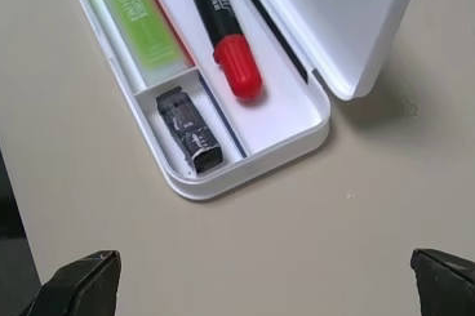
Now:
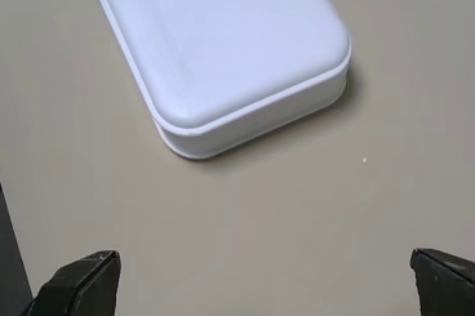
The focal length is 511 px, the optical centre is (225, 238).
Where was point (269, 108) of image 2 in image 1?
[263, 153]
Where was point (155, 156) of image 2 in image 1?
[163, 199]
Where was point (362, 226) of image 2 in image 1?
[351, 255]
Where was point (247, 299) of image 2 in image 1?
out of view
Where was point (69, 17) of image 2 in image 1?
[82, 79]
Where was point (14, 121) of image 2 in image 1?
[36, 172]
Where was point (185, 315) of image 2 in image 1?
out of view
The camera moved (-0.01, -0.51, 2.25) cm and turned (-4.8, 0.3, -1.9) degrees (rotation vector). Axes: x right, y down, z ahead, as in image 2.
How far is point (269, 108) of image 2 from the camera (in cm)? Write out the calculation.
Match in image 1: (263, 153)
Lens distortion: small
Corrected for the turn = (263, 153) rotated by (4.8, -0.3, 1.9) degrees = (265, 110)
Shift in x = 265 − 269 = -4 px, too small to triangulate
Depth by eye ≈ 20.8 cm
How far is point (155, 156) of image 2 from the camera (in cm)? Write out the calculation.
Match in image 1: (163, 199)
Lens distortion: small
Corrected for the turn = (163, 199) rotated by (4.8, -0.3, 1.9) degrees = (162, 153)
Shift in x = 162 − 155 = 7 px, too small to triangulate
Depth by eye ≈ 21.9 cm
